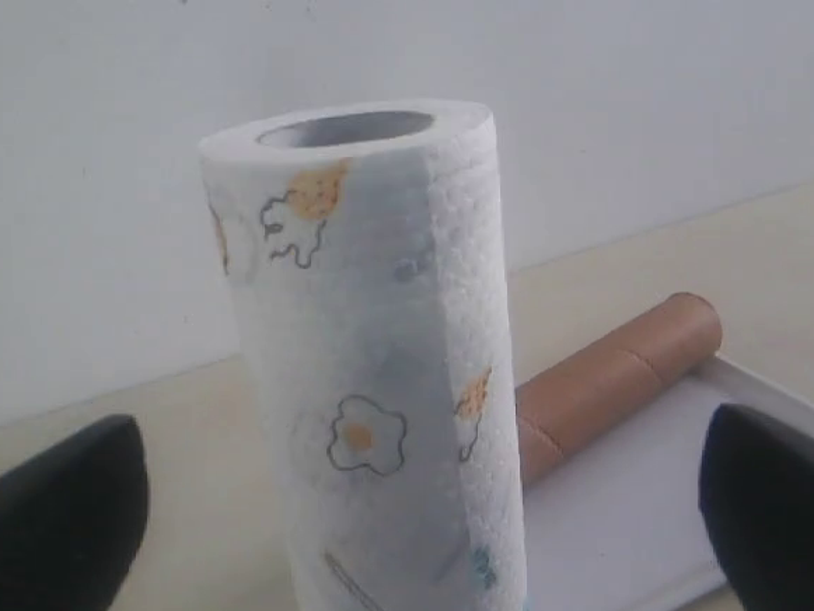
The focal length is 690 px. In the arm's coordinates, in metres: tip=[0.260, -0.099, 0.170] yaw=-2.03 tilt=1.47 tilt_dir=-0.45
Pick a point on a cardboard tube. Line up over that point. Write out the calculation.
Cardboard tube: at (601, 384)
Where the gripper would land: below the picture
Error right in the picture ≈ 0.093 m
Error up in the picture ≈ 0.272 m
Picture right, in the arm's axes = (cos(yaw), sin(yaw)) = (cos(-2.03), sin(-2.03)) = (-0.443, -0.896)
Picture up, in the arm's axes = (-sin(yaw), cos(yaw)) = (0.896, -0.443)
Move = error right × picture right + error up × picture up = 0.093 × (-0.443, -0.896) + 0.272 × (0.896, -0.443) = (0.203, -0.204) m
New position = tip + move = (0.260, -0.099) + (0.203, -0.204) = (0.463, -0.303) m
Length of the move = √(0.203² + (-0.204)²) = 0.288 m
Lined up already (within 0.02 m)? 0.288 ≥ 0.02, so no
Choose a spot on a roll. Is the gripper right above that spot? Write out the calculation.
Roll: at (355, 213)
Where the gripper would land: below the picture
Error right in the picture ≈ -0.016 m
Error up in the picture ≈ 0.059 m
Picture right, in the arm's axes = (cos(yaw), sin(yaw)) = (cos(-2.03), sin(-2.03)) = (-0.443, -0.896)
Picture up, in the arm's axes = (-sin(yaw), cos(yaw)) = (0.896, -0.443)
Move = error right × picture right + error up × picture up = -0.016 × (-0.443, -0.896) + 0.059 × (0.896, -0.443) = (0.060, -0.012) m
New position = tip + move = (0.260, -0.099) + (0.060, -0.012) = (0.320, -0.111) m
Length of the move = √(0.060² + (-0.012)²) = 0.061 m
Lined up (within 0.02 m)? 0.061 ≥ 0.02, so no
